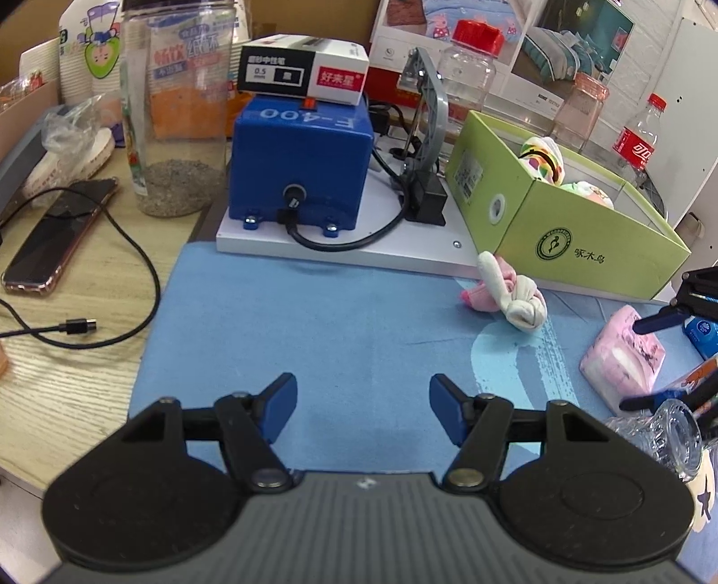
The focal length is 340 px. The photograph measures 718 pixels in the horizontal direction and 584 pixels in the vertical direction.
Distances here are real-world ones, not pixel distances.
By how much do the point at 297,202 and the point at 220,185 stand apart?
112mm

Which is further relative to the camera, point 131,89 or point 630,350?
point 630,350

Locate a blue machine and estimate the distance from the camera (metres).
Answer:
(299,167), 0.213 metres

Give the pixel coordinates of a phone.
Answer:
[59, 234]

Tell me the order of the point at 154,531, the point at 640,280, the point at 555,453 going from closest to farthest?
1. the point at 154,531
2. the point at 555,453
3. the point at 640,280

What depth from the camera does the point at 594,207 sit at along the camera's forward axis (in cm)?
21.4

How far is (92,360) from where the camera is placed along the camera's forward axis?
0.516 feet

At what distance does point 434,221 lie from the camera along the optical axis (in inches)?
11.35

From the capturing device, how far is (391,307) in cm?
23.6

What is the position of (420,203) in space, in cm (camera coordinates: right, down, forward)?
(4.3, -8.2, 27.6)

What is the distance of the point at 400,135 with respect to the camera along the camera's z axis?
0.413m

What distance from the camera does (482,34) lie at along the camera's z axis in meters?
0.252

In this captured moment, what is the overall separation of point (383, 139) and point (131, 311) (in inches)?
14.11

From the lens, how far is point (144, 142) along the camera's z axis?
19.8 centimetres

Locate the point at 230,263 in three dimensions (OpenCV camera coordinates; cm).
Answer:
(-10.2, -2.6, 22.8)

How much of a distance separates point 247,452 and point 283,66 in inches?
10.00

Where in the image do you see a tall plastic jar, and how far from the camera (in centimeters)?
(177, 112), 19.4 centimeters

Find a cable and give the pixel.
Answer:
(79, 326)

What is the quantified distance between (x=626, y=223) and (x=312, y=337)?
0.275m

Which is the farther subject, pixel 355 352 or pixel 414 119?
pixel 414 119

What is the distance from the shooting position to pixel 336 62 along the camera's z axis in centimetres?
20.5

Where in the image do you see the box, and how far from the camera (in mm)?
[580, 242], 242 mm
